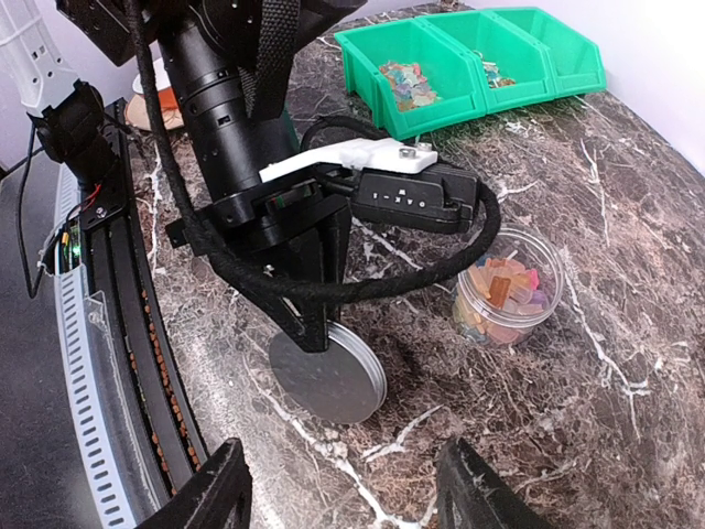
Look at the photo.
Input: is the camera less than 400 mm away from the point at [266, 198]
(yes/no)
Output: yes
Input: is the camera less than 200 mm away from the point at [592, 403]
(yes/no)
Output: no
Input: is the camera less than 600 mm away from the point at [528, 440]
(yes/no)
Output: yes
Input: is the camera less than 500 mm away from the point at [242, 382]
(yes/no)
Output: yes
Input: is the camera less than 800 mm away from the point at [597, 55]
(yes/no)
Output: yes
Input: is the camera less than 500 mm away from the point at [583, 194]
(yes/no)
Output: yes
